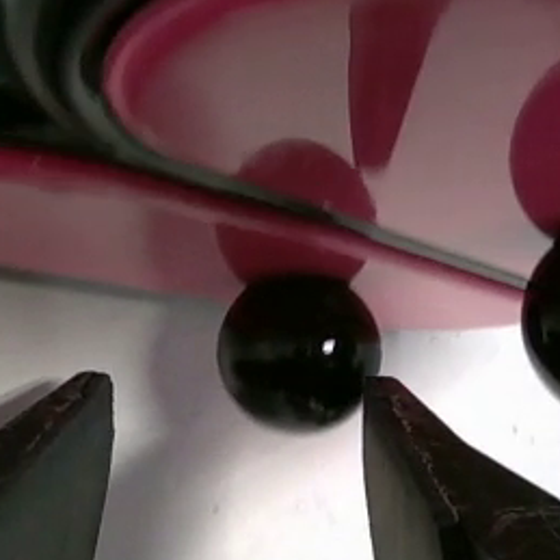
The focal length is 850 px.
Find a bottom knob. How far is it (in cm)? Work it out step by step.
Location: (299, 351)
Edges: (217, 352), (379, 352)
Span in pixels = 379 - 217 = 162 px
Physical span ≈ 2.9 cm
Depth = focal length * physical span / span in pixels = 850 * 2.9 / 162 = 15.2 cm
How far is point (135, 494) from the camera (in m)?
0.168
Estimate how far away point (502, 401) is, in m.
0.313
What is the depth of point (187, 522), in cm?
17.8
